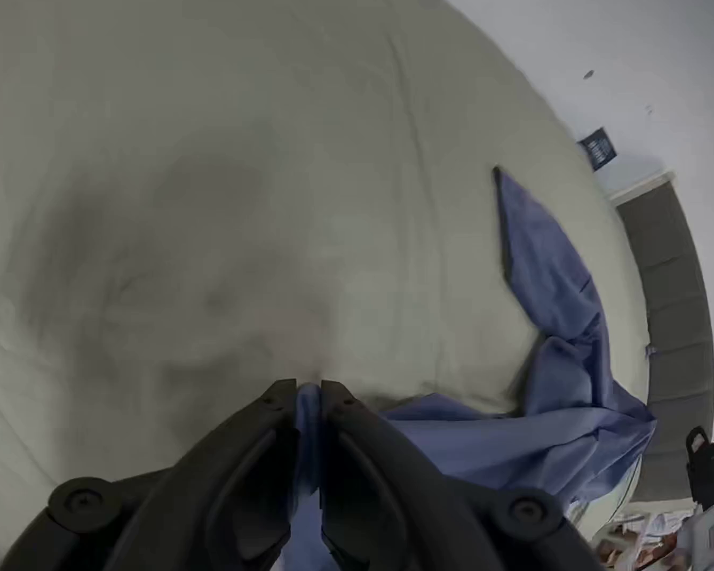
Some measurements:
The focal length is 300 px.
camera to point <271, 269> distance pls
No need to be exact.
Approx. 12 cm.
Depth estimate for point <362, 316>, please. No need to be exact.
Approx. 14 cm.
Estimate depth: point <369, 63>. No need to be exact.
Approx. 19 cm.
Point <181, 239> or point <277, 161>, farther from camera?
Point <277, 161>.
